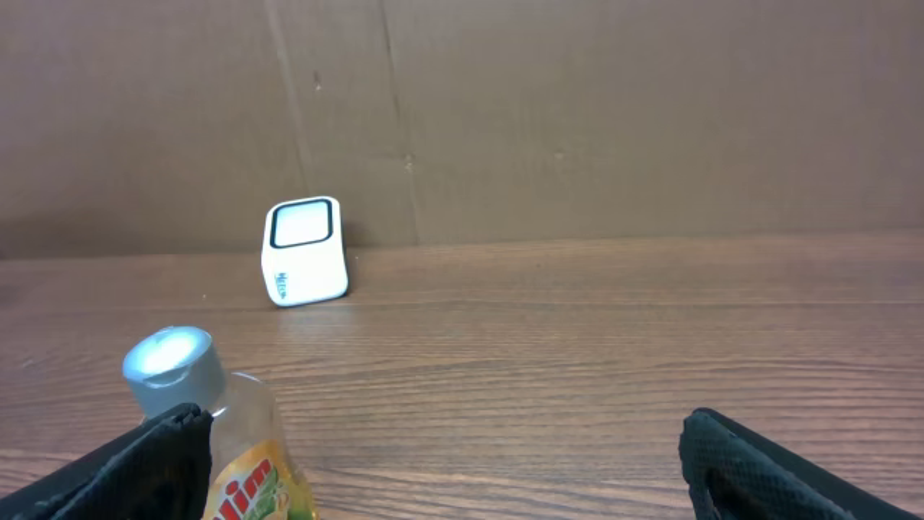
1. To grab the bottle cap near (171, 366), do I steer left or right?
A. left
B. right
A
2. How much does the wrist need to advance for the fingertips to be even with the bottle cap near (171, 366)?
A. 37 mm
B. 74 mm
B
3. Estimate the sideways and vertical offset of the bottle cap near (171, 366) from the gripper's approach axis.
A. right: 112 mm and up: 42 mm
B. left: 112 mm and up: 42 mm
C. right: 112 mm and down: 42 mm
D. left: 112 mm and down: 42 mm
D
